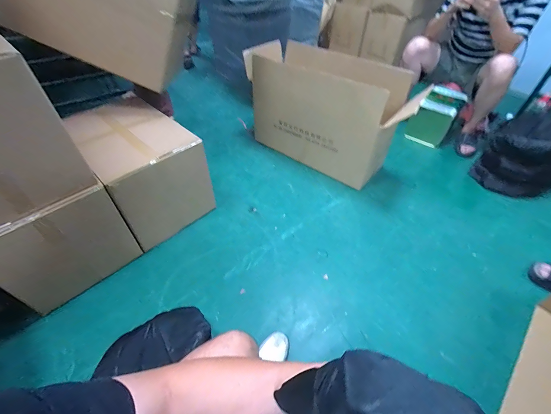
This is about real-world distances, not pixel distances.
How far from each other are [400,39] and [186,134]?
1.787 m

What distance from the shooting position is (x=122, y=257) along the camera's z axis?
3.647ft

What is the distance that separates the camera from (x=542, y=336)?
0.920 metres

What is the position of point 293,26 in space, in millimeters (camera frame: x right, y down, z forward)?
(112, -1117, 1666)

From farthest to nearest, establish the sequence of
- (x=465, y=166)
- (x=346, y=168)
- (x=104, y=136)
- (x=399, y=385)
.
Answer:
(x=465, y=166) → (x=346, y=168) → (x=104, y=136) → (x=399, y=385)

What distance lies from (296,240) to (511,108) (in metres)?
1.740

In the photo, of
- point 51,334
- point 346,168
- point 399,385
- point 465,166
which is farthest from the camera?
point 465,166

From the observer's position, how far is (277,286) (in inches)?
42.72

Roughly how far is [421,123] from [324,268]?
3.861ft

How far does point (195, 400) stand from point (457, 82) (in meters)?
2.157

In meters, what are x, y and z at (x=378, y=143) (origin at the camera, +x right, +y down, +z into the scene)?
(0.489, -0.303, 1.281)

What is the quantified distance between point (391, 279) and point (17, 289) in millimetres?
1352

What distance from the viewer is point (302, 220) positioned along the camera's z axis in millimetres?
1317

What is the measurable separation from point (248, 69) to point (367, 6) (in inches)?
54.54

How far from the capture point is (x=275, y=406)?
0.371 m

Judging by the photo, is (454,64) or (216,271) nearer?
(216,271)

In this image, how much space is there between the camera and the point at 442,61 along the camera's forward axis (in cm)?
168.3

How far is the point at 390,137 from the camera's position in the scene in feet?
4.292

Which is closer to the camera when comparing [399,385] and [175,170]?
[399,385]

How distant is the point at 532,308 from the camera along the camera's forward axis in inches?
39.64

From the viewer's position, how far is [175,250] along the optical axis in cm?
119.5

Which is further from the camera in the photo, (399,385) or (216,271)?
(216,271)

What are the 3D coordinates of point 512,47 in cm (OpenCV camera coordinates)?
(123.5, -82.9, 140.1)
